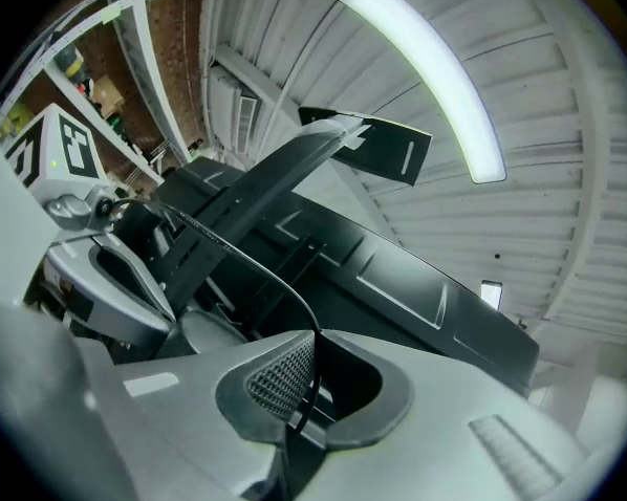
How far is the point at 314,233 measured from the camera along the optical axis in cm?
25.9

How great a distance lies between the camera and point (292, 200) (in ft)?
1.02

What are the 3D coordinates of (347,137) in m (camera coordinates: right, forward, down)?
(0.043, 0.178, -0.147)

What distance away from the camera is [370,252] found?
0.788 ft

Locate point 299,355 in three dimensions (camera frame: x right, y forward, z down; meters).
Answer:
(-0.009, 0.086, 0.064)

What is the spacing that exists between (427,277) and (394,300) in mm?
78

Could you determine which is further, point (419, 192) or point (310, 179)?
point (310, 179)

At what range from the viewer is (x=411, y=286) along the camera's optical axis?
0.20m

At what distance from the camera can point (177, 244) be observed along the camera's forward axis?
136 mm

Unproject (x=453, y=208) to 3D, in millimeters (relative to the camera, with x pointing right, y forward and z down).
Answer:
(1240, 1104, -377)

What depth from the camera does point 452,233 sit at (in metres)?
1.29

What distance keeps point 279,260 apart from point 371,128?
0.26 metres

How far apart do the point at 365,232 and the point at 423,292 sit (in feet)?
0.44

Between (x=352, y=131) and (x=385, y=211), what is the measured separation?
1795mm

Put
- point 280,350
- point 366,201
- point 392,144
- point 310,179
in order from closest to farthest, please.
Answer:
point 280,350 → point 392,144 → point 366,201 → point 310,179

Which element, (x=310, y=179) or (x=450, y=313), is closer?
(x=450, y=313)

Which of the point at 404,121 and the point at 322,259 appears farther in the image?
the point at 404,121

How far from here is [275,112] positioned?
1245 millimetres

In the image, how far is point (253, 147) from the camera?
2369 millimetres

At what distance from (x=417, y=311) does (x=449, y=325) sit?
0.06 metres

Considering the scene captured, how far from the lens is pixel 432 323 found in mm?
170

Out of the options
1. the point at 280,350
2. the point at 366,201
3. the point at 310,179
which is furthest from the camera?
the point at 310,179

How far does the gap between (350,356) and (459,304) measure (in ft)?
0.76
